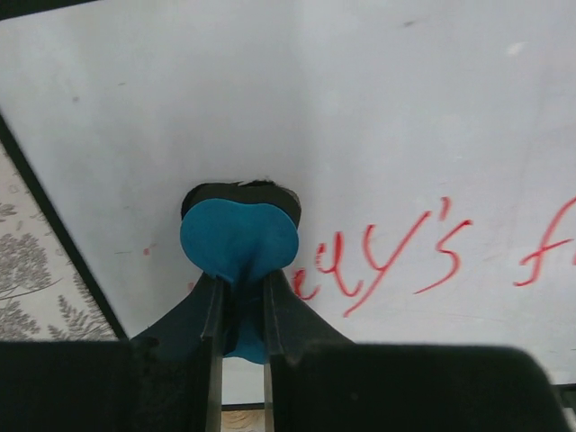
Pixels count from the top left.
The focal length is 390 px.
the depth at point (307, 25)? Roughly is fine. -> Its depth is about 0.10 m.
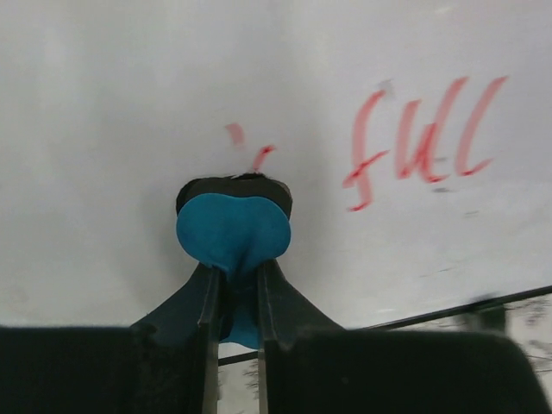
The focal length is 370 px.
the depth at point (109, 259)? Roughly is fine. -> Its depth is about 0.15 m.
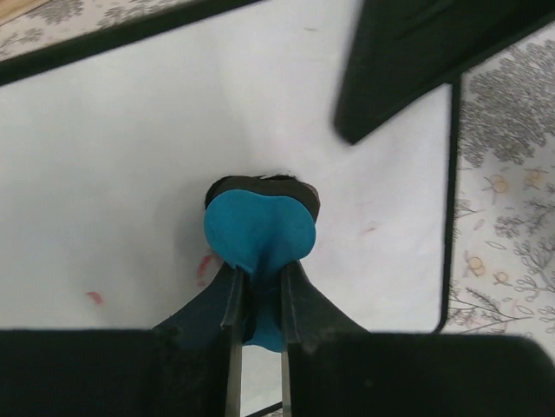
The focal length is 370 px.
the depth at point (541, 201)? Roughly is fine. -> Its depth is about 0.28 m.
